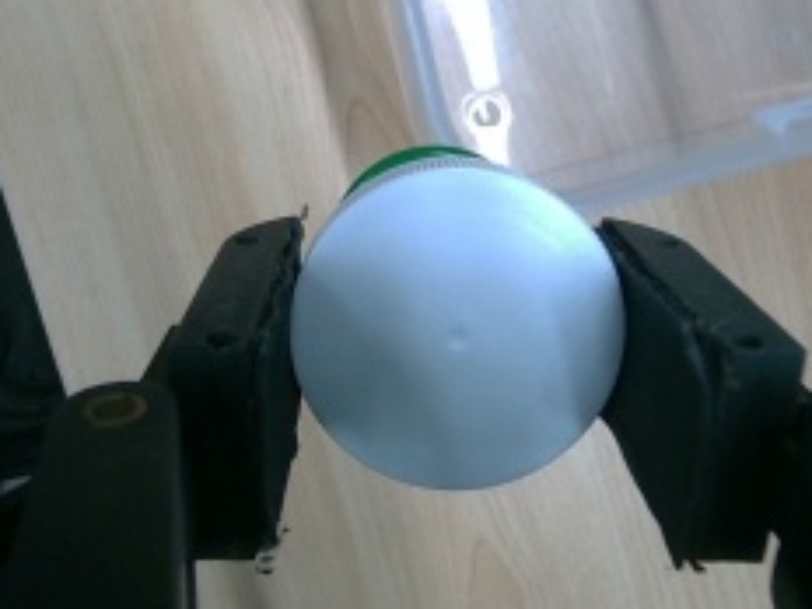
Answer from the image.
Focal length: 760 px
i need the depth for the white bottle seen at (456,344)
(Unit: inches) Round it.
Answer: 3 in
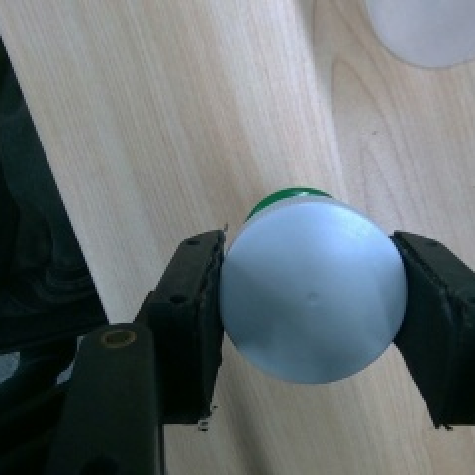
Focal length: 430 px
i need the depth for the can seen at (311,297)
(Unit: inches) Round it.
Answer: 3 in
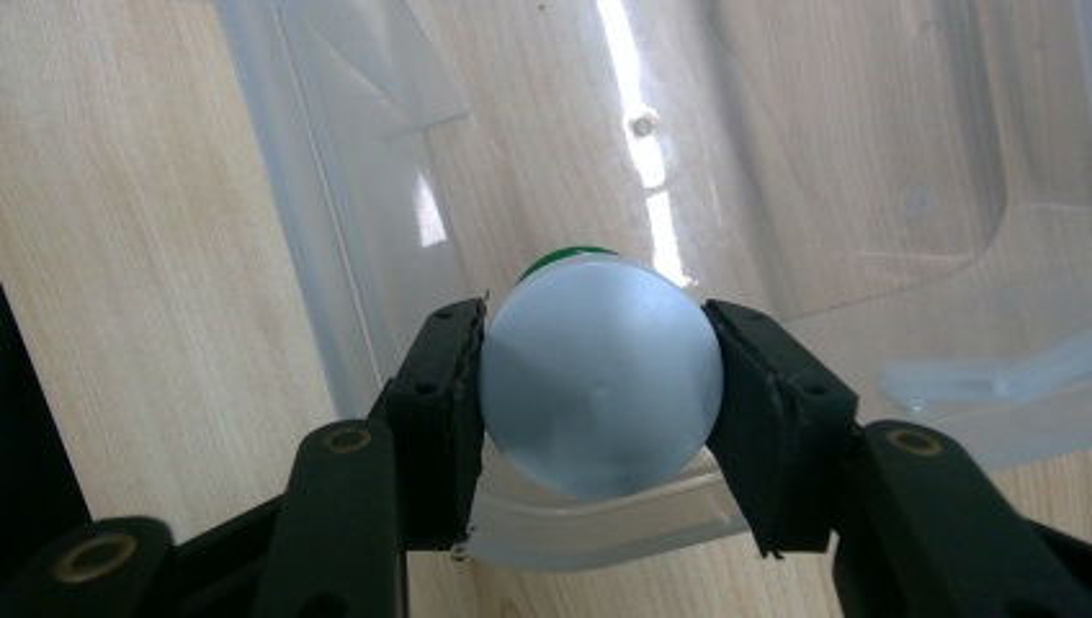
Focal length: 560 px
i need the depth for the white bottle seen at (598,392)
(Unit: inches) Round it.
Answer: 3 in
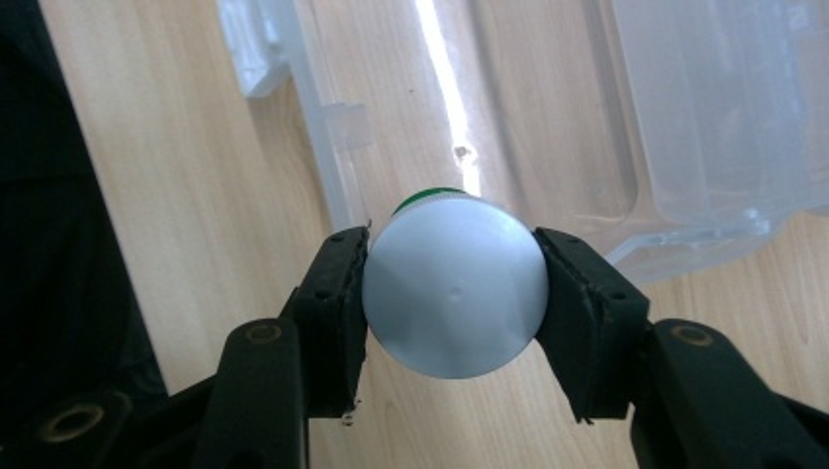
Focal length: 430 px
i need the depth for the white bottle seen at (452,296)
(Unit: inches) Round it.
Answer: 3 in
